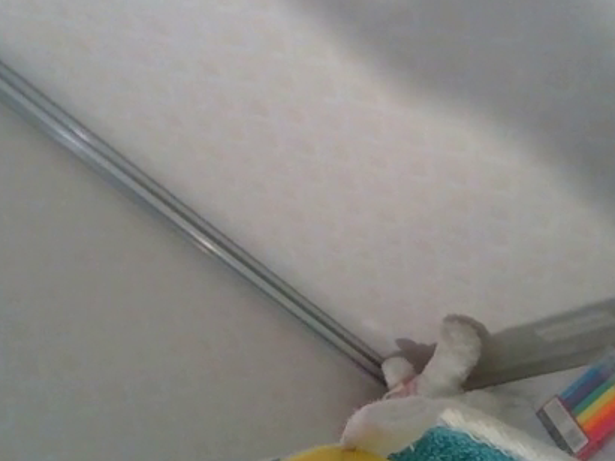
From where this photo was taken, how far away is the point at (x=258, y=136)? Roughly is fine.
Answer:
0.75 m
Find which of the point at (x=124, y=433) and the point at (x=388, y=142) lies farther from the camera.
Answer:
The point at (x=124, y=433)
Is the distance from the camera to the point at (x=515, y=359) smaller than the distance from the camera to the point at (x=41, y=404)? Return a boolean.
Answer:
False
what is distance of the point at (x=237, y=136) to the camera
Roughly is fine.
Answer:
0.77 m
depth of the point at (x=189, y=74)
Roughly is fine.
Answer:
0.72 m
